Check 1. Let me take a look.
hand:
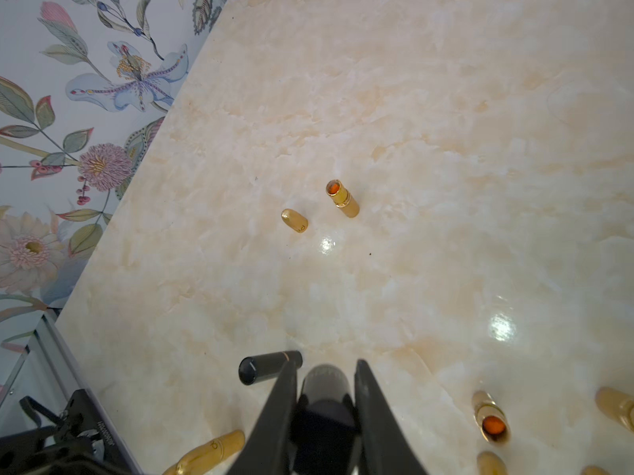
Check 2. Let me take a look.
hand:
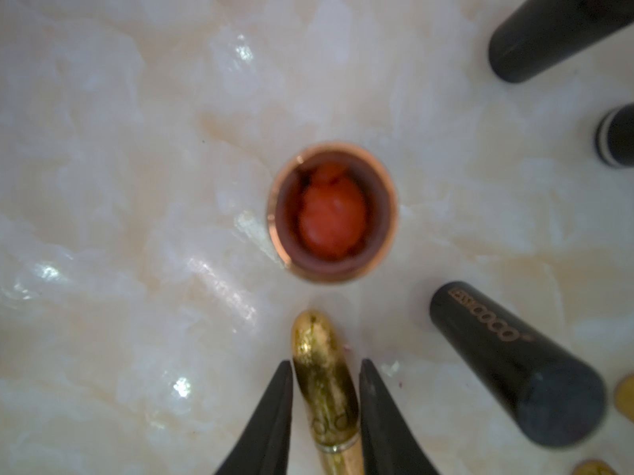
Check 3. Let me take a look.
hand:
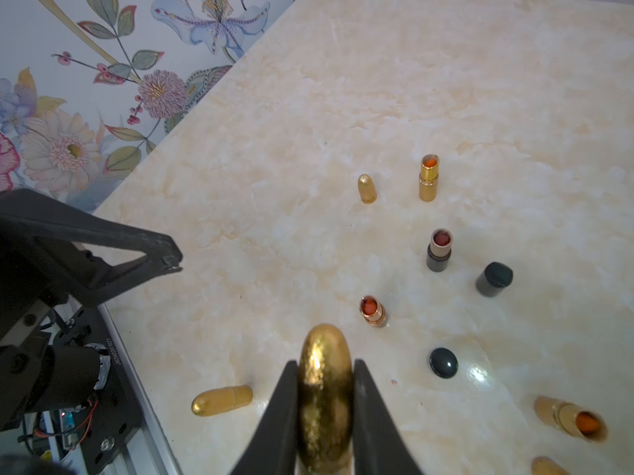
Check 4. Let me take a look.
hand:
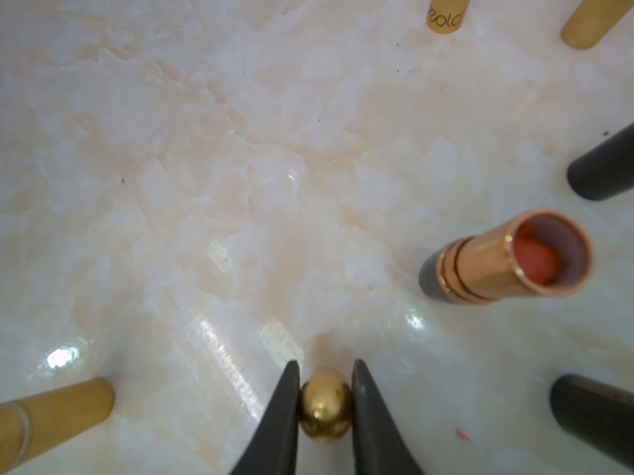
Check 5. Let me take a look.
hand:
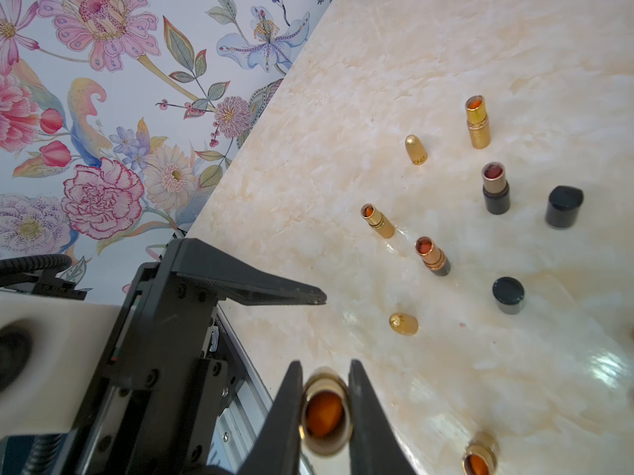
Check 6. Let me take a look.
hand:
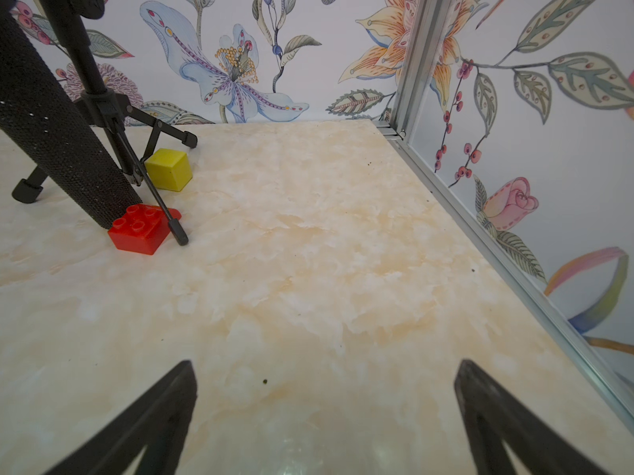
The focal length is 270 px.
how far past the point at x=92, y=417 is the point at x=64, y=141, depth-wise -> 2.4 cm
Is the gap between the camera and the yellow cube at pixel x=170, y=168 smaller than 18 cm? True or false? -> False
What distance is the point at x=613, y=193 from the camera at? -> 22.0 cm
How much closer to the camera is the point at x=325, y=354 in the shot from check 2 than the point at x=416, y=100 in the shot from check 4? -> 4.2 cm
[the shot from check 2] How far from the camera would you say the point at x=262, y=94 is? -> 9.1 cm
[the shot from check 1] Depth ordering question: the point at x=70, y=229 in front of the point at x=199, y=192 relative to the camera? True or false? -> False
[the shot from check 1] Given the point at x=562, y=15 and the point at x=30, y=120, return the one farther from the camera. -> The point at x=30, y=120
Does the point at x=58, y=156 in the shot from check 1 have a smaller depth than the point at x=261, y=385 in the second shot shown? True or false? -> False
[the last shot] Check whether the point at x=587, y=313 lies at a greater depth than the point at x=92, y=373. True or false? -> True
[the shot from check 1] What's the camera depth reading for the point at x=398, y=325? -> 25.3 cm
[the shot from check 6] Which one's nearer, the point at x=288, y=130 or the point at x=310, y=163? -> The point at x=310, y=163
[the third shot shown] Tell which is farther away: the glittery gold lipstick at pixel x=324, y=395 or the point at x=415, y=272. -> The point at x=415, y=272
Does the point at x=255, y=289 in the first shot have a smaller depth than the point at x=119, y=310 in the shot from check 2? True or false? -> False
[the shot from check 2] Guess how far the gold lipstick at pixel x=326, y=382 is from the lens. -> 8.8 cm
